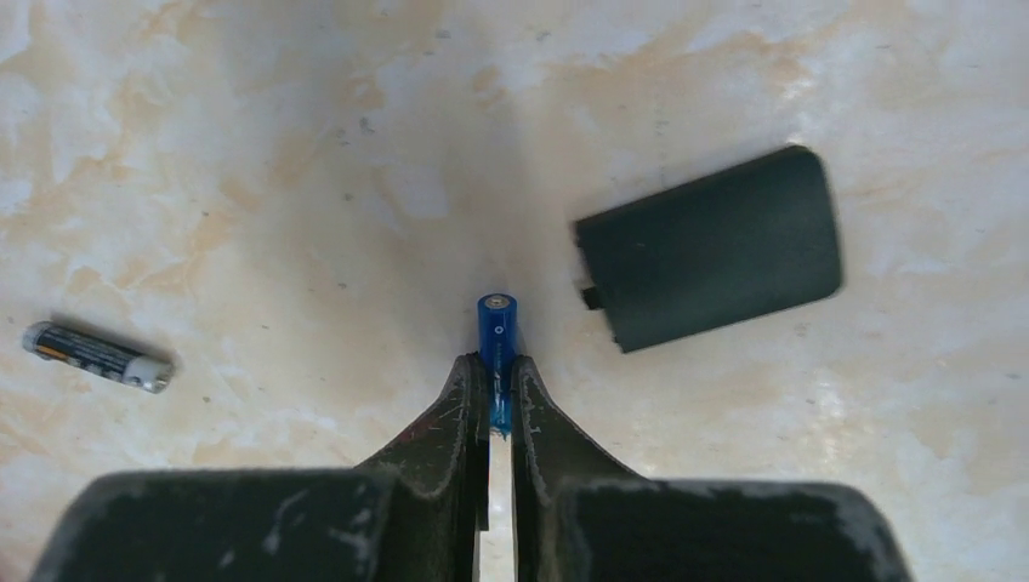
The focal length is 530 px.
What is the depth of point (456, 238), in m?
0.137
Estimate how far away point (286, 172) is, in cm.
13.5
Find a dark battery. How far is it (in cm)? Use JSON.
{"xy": [55, 342], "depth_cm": 16.0}
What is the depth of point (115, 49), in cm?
12.6
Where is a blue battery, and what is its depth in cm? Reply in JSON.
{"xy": [498, 306], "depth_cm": 13.7}
